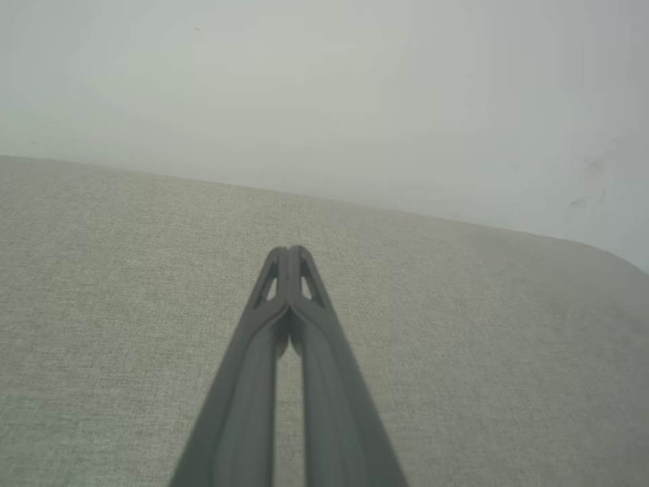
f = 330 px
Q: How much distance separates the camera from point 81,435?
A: The depth is 15.4 centimeters.
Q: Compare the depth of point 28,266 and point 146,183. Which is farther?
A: Point 146,183 is the more distant one.
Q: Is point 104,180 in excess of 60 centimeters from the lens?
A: no
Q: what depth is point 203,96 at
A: Roughly 52.6 centimeters.
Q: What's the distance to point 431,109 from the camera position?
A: Approximately 60.1 centimeters.
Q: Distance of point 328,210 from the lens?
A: It's about 43.0 centimeters away.
